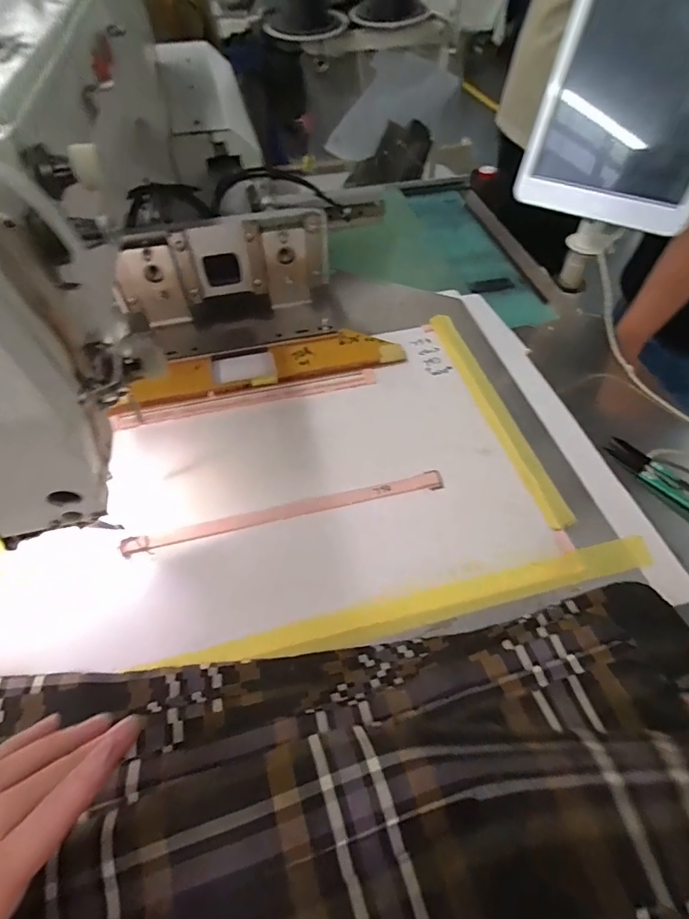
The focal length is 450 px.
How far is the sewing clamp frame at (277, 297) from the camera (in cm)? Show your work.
Endpoints: (128, 402), (402, 350)
Physical size: about 28.7 cm
Size in pixels = sqrt((402 - 128)^2 + (402 - 350)^2) = 279 px
Distance = focal length * physical size / size in pixels = 450 * 28.7 / 279 = 46.3 cm
